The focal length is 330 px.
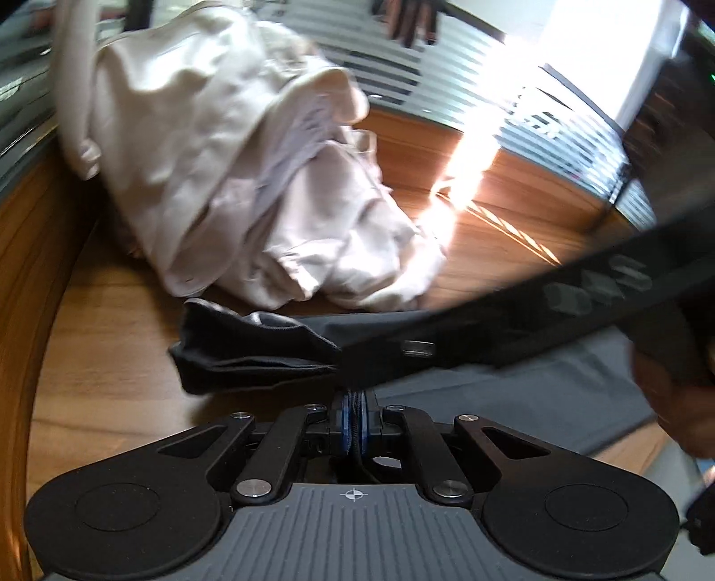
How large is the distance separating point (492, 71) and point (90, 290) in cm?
64.5

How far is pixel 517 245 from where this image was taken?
570 mm

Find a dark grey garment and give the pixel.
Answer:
(250,352)

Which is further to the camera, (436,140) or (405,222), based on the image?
(436,140)

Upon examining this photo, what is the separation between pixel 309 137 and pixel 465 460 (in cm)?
26.9

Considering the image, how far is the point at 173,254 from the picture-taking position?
20.3cm

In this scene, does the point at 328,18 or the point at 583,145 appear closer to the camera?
the point at 328,18

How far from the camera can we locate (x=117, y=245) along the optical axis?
26.5cm

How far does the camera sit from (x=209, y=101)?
0.628 ft

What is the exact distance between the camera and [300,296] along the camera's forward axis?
25.9 cm

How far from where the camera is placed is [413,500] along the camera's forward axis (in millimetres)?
56

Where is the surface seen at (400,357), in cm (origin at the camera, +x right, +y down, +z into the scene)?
(1.4, 1.7, 11.1)

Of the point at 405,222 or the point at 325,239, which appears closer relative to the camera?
the point at 325,239

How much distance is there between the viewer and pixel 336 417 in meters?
0.101

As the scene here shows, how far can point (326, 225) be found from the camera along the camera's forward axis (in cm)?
28.8

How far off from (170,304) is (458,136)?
1.759 ft

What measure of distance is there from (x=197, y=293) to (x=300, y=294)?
83mm

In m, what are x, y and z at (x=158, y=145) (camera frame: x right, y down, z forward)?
(-0.149, -0.120, 0.200)
